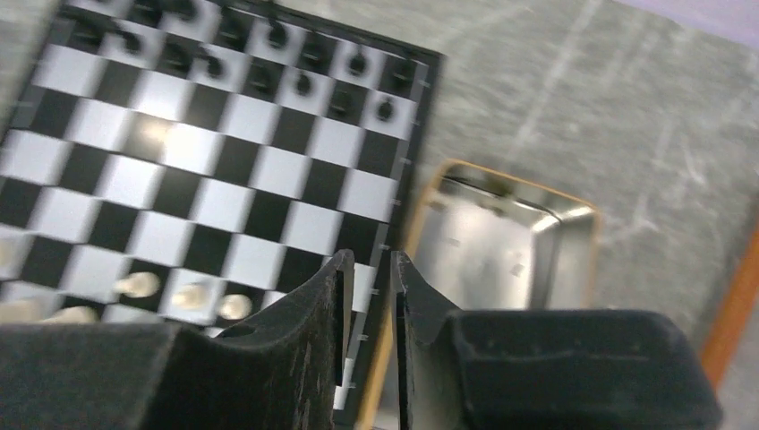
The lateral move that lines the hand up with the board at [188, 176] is thirteen centimetres to the left.
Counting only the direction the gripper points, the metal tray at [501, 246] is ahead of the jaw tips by nine centimetres.
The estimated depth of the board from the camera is twenty-seven centimetres.
